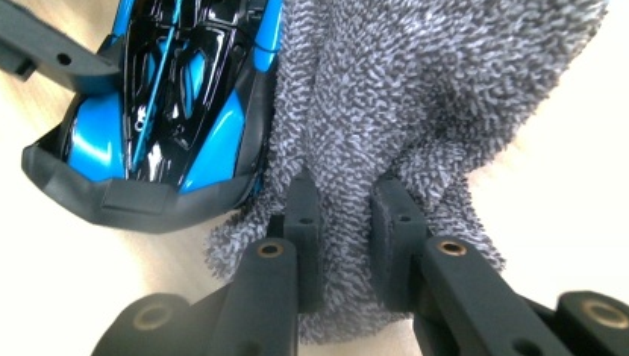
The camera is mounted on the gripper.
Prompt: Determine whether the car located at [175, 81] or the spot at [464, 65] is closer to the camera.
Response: The spot at [464, 65]

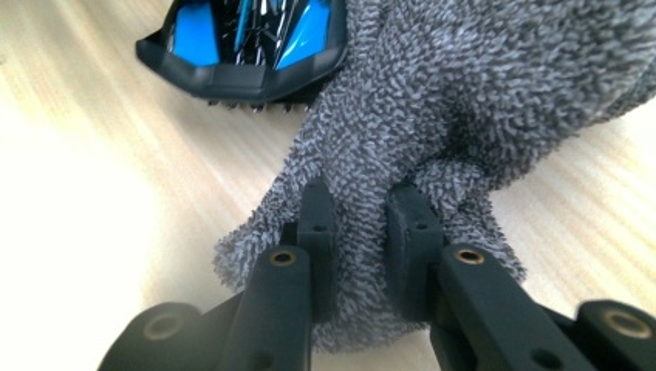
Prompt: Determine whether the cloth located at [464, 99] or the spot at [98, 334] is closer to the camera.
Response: The cloth located at [464, 99]

